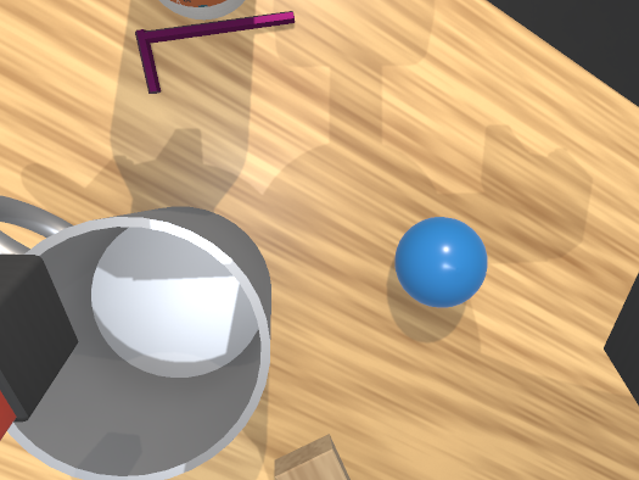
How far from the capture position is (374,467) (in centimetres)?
24.6

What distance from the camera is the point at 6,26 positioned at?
0.206 metres

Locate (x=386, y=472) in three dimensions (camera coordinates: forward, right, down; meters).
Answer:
(0.247, 0.036, 0.125)

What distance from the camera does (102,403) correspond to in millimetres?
185

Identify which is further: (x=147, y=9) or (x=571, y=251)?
(x=571, y=251)

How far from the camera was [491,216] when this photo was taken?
0.237m

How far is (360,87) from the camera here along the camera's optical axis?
0.223 m

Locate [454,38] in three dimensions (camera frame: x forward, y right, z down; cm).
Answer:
(22.5, 6.7, -10.0)

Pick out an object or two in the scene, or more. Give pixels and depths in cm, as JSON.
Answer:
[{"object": "ball", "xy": [441, 262], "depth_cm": 19.4}, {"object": "mug", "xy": [140, 335], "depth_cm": 22.2}, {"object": "hex key", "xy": [199, 31], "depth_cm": 20.9}]

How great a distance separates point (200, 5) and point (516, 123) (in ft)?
0.531

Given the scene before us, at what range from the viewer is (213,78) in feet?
0.710

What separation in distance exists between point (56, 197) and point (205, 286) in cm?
7.8

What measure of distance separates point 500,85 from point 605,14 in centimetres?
98.0

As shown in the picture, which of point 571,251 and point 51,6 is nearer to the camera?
point 51,6

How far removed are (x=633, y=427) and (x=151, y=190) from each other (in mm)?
296

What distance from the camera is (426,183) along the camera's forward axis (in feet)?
0.760

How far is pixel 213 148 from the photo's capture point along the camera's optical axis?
0.220 m
